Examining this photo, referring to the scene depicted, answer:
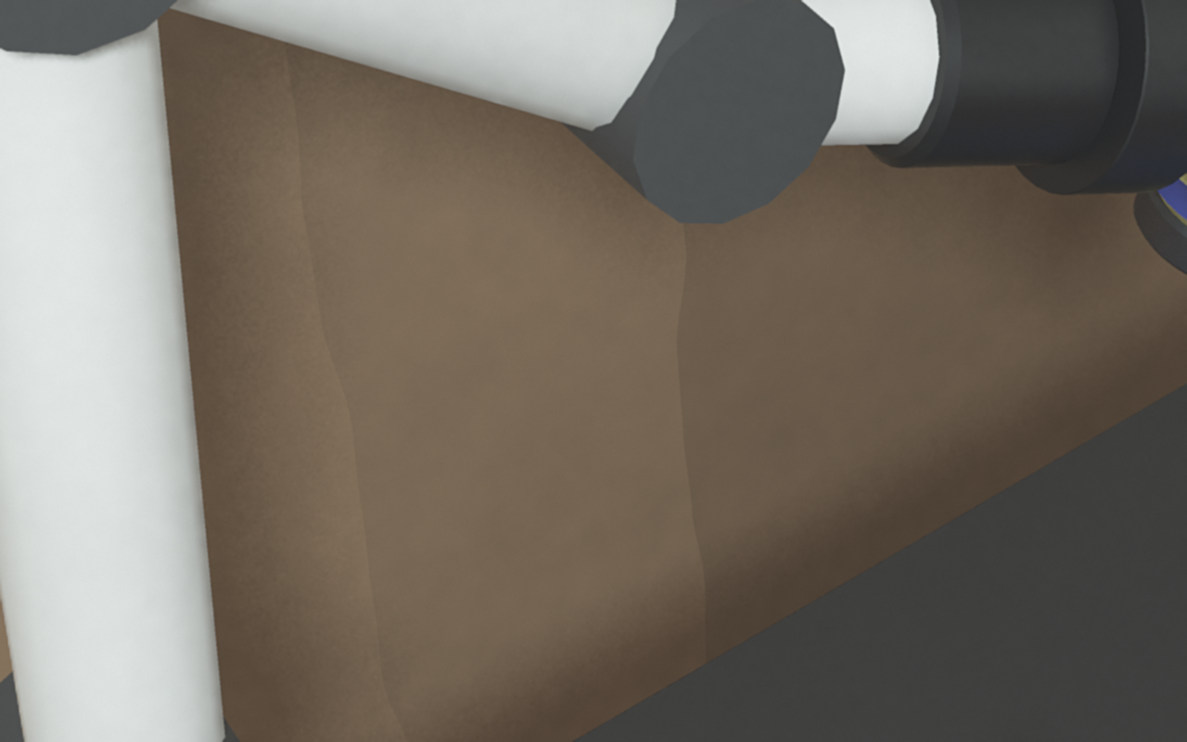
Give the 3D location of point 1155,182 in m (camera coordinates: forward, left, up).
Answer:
(0.726, -0.163, 0.055)

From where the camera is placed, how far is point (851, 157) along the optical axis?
1221 mm

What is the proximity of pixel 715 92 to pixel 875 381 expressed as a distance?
69.7cm

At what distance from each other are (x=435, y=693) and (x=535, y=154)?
30.0 centimetres

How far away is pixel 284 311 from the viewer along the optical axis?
41.48 inches

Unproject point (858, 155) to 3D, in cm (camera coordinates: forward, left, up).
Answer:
(122.3, -13.0, 10.6)

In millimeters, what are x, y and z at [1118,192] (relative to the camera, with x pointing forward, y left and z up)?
(734, -155, 53)

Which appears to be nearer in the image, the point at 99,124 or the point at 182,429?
the point at 99,124

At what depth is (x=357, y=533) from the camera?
1150 millimetres

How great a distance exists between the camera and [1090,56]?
694 mm

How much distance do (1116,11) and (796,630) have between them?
30.5 cm

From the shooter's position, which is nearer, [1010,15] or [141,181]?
[141,181]

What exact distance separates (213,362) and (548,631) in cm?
29.6

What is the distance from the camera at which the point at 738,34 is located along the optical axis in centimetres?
63.7

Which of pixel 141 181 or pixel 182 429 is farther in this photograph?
pixel 182 429

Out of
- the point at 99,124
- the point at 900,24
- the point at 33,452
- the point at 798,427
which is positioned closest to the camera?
the point at 99,124

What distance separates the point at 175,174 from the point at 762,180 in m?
0.378

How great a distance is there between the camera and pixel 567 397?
3.895 feet

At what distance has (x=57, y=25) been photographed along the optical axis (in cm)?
48.7

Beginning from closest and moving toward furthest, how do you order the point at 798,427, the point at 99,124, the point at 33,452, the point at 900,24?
the point at 99,124 → the point at 33,452 → the point at 900,24 → the point at 798,427

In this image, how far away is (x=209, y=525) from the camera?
3.580 feet

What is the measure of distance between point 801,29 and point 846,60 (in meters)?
0.027

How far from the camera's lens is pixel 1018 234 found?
1.334 m
